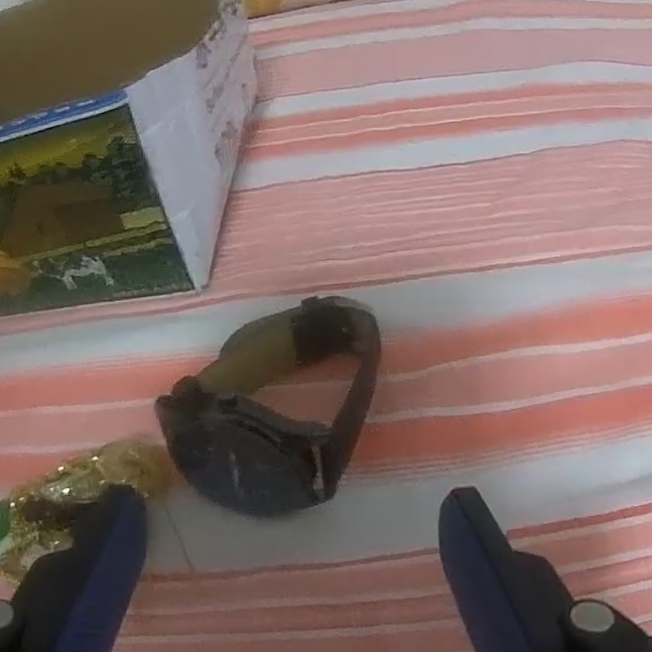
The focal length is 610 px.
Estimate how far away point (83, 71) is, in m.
0.349
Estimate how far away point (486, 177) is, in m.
0.252
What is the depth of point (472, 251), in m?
0.217
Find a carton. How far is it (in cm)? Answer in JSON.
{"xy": [50, 155], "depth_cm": 18.5}
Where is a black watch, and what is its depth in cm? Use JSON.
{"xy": [242, 455], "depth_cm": 14.6}
